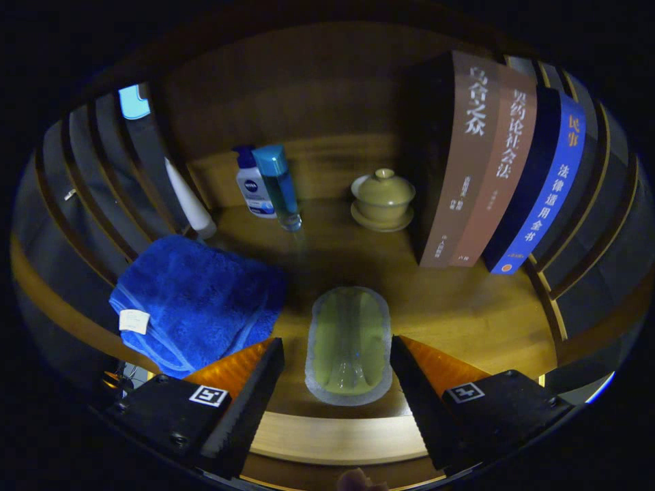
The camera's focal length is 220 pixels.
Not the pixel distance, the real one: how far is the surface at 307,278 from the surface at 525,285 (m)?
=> 0.29
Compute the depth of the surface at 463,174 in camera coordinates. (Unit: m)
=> 0.14
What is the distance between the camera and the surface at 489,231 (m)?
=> 0.18
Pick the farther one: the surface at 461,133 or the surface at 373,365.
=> surface at 373,365
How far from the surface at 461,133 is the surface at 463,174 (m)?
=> 0.04
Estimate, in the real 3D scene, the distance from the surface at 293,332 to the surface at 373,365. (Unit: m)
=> 0.09
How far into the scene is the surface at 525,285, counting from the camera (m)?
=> 0.20
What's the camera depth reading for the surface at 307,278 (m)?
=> 0.26
